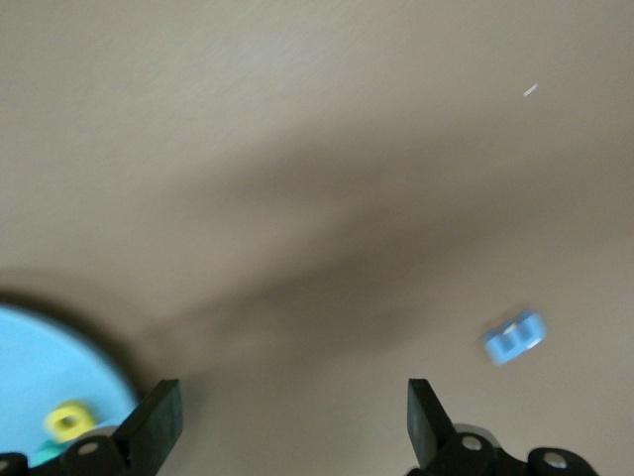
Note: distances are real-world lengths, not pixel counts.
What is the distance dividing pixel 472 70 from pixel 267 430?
0.273 meters

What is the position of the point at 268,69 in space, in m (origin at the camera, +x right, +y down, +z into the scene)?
(-0.028, -0.095, 0.210)

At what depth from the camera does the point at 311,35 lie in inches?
8.12

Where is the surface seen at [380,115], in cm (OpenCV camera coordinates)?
(3.5, -7.3, 22.0)

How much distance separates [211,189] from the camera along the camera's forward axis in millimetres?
227

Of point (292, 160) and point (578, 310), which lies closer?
point (292, 160)

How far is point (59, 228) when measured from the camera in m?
0.228

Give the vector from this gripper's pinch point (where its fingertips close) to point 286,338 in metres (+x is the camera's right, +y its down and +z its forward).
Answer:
(-0.012, 0.003, 0.094)

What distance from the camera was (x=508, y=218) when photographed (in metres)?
0.243

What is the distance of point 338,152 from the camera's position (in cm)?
22.5

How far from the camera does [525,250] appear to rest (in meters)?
0.250

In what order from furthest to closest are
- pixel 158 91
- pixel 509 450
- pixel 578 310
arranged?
1. pixel 509 450
2. pixel 578 310
3. pixel 158 91

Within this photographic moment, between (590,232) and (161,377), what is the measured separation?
0.990 ft

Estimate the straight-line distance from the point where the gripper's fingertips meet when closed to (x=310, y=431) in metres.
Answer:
0.141

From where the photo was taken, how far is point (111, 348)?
0.252 metres

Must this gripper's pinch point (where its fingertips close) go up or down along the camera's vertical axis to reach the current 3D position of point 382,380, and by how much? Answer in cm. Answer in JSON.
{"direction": "down", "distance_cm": 3.6}

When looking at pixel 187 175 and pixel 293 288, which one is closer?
pixel 187 175

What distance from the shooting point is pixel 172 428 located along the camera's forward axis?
0.142 m

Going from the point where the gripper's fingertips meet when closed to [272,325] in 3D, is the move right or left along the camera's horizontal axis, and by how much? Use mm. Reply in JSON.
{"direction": "left", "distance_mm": 21}

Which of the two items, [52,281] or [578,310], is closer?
[52,281]

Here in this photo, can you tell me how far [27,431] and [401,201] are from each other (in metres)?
0.295

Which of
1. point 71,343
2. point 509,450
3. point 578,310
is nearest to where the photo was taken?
point 71,343

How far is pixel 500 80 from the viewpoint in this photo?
0.715ft

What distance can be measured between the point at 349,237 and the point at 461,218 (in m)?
0.071

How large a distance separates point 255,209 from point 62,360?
0.160 metres

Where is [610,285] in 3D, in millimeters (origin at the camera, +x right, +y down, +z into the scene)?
(200, 29, 261)

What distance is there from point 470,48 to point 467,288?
0.478ft
